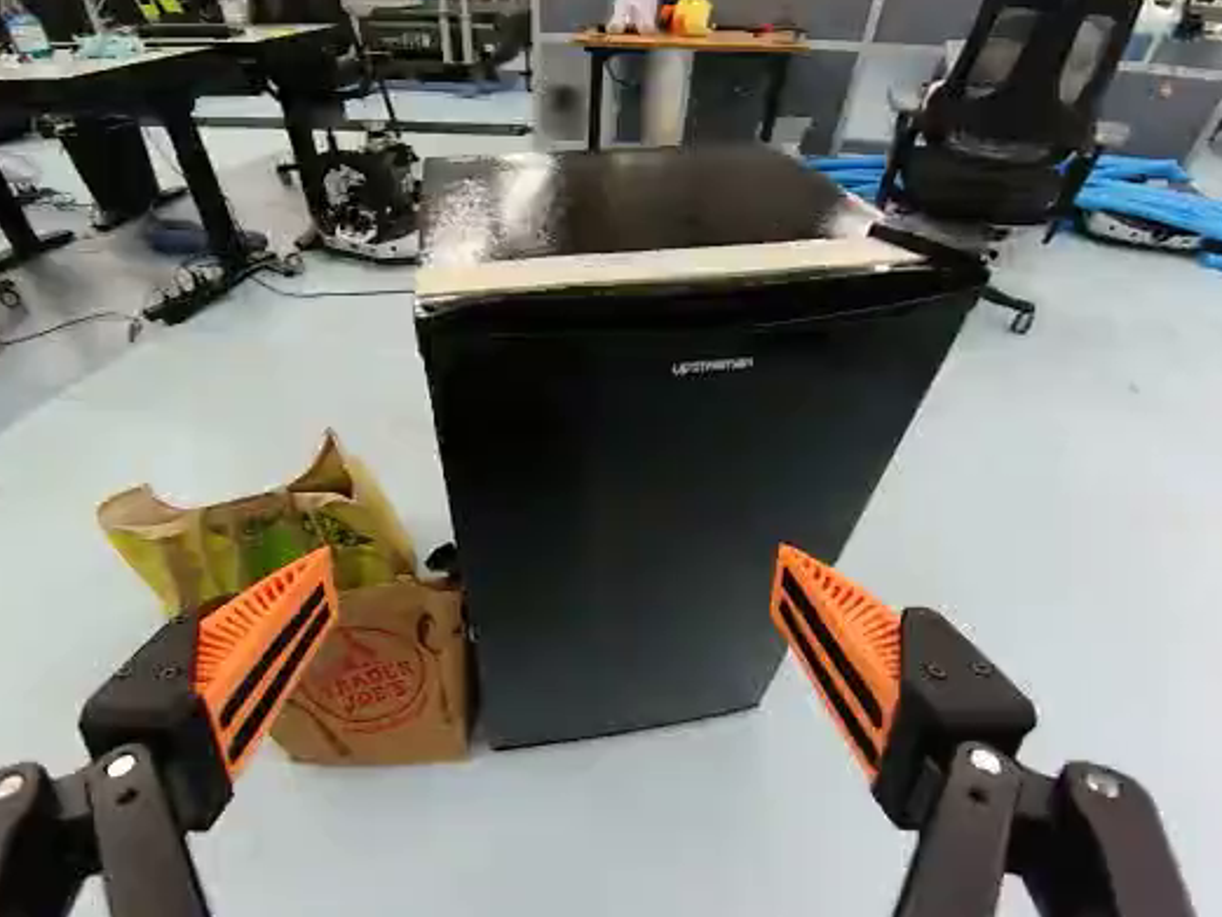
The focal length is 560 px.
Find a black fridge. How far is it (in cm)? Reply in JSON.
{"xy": [679, 352], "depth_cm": 43.8}
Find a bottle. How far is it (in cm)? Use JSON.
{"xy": [26, 36], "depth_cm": 152.6}
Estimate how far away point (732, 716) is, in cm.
94.4
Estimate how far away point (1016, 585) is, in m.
1.125
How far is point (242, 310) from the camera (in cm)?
203.2
